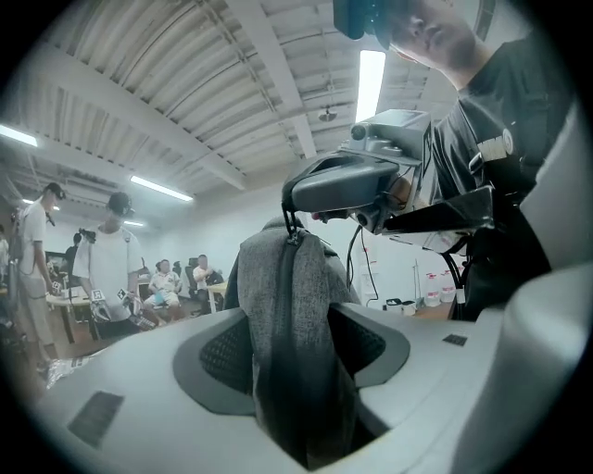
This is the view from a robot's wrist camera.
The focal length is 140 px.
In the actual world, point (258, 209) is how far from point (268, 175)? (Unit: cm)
72.4 cm
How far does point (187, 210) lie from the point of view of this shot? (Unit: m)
3.142 m
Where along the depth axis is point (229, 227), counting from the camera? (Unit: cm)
280.6 cm
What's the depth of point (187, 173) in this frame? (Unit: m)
2.242 m
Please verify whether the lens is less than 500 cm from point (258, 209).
Yep
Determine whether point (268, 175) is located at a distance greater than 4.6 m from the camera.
Nope
